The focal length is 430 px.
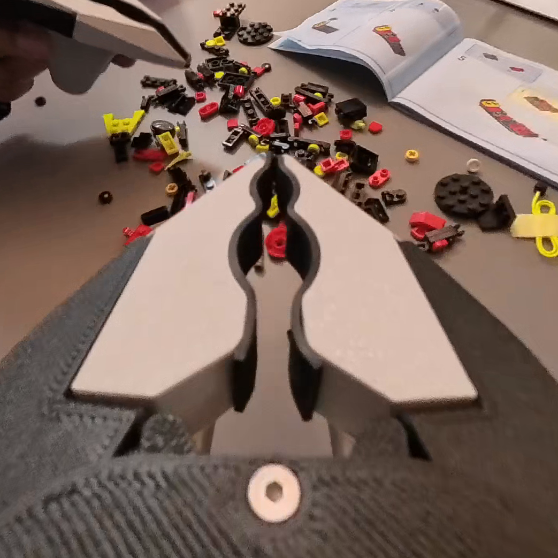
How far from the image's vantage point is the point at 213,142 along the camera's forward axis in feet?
0.943

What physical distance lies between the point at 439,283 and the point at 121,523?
64 millimetres

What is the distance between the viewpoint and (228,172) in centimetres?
26.5

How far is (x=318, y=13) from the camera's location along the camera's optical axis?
0.356 m

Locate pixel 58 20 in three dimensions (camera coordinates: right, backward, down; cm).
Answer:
(-11.4, -19.8, -13.4)

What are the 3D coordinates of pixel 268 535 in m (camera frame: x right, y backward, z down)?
(-0.001, -0.053, 0.026)

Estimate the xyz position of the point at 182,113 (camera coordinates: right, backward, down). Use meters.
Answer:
(-0.072, -0.301, -0.126)

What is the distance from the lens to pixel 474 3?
34.8 cm

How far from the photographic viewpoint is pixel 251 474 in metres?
0.057

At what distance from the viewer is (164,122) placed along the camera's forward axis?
11.45 inches

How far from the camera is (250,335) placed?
78mm

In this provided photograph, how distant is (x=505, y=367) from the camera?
7.3 centimetres

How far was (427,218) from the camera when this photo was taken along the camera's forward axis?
23.7cm
